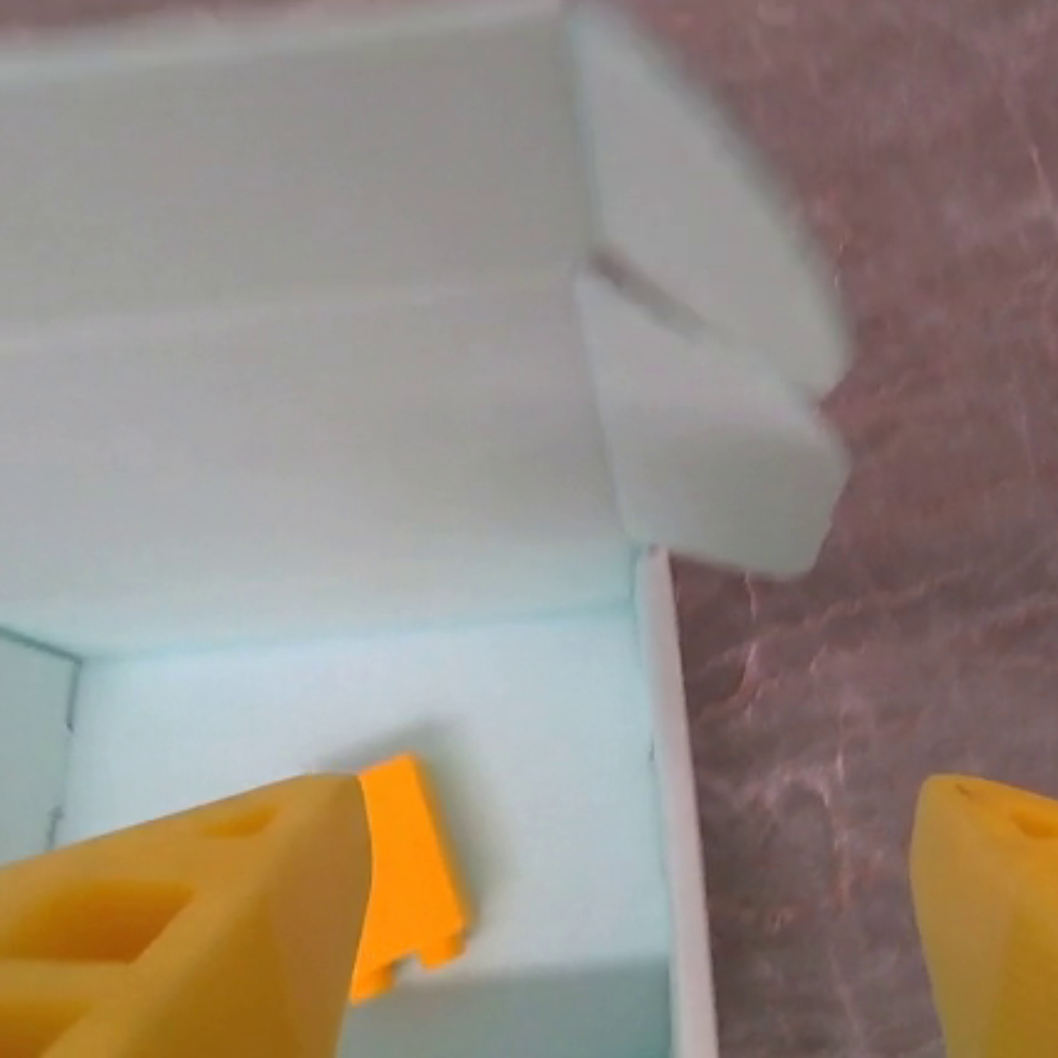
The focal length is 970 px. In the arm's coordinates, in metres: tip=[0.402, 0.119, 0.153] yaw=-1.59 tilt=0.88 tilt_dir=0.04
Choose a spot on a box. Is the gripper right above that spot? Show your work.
Box: pixel (301, 362)
Spot straight below the gripper: (682, 852)
Offset right in the image ≈ -0.044 m
Offset up in the image ≈ 0.055 m
Image right, in the arm's axes = (cos(yaw), sin(yaw)) = (cos(-1.59), sin(-1.59)) = (-0.019, -1.000)
Image up, in the arm's axes = (-sin(yaw), cos(yaw)) = (1.000, -0.019)
Move = offset right × image right + offset up × image up = -0.044 × (-0.019, -1.000) + 0.055 × (1.000, -0.019) = (0.056, 0.043) m
Goal = tip + move = (0.402, 0.119) + (0.056, 0.043) = (0.458, 0.162) m
Distance to move = √(0.056² + 0.043²) = 0.071 m
Lined up (within 0.02 m)? 0.071 ≥ 0.02, so no
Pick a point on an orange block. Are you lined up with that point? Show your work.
Orange block: pixel (417, 920)
Spot straight below the gripper: (682, 852)
Offset right in the image ≈ -0.056 m
Offset up in the image ≈ -0.012 m
Image right, in the arm's axes = (cos(yaw), sin(yaw)) = (cos(-1.59), sin(-1.59)) = (-0.019, -1.000)
Image up, in the arm's axes = (-sin(yaw), cos(yaw)) = (1.000, -0.019)
Move = offset right × image right + offset up × image up = -0.056 × (-0.019, -1.000) + (-0.012) × (1.000, -0.019) = (-0.011, 0.056) m
Goal = tip + move = (0.402, 0.119) + (-0.011, 0.056) = (0.391, 0.175) m
Distance to move = √((-0.011)² + 0.056²) = 0.057 m
Lined up (within 0.02 m)? 0.057 ≥ 0.02, so no
